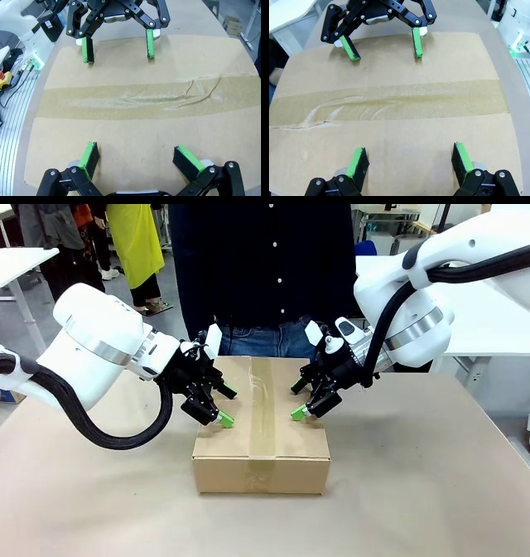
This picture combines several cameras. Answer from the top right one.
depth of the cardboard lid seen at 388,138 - 16.0 cm.
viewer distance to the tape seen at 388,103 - 18.1 cm.
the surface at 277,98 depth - 20.1 cm.
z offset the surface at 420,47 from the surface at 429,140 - 3.9 cm.
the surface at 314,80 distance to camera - 21.0 cm.
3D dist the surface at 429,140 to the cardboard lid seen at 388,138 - 4.3 cm.
